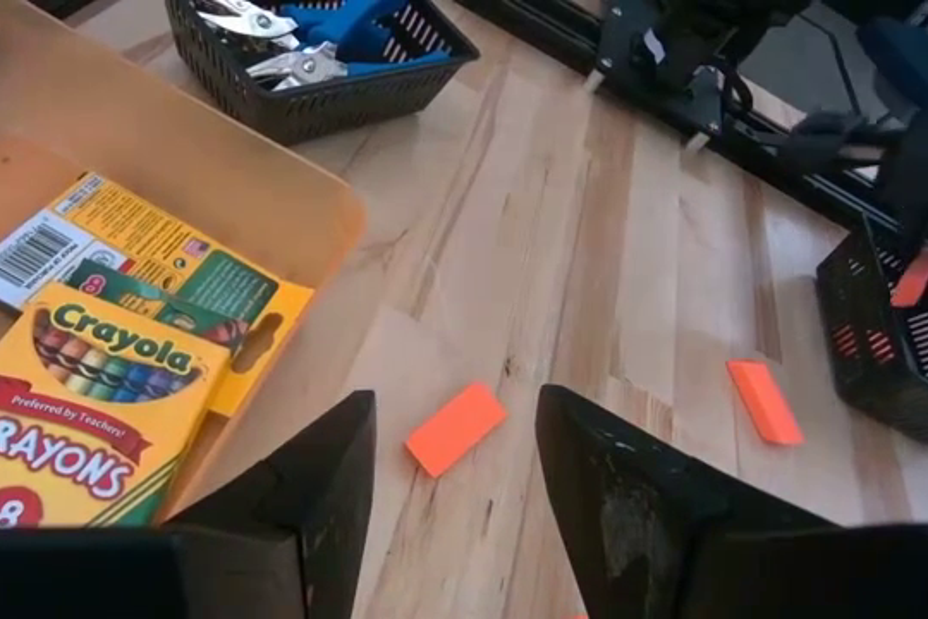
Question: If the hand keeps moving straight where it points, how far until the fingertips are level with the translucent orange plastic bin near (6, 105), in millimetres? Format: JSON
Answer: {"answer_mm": 169}

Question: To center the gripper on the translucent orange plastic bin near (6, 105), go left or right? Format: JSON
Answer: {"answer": "left"}

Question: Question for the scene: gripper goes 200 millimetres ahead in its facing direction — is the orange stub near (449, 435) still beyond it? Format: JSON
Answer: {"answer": false}

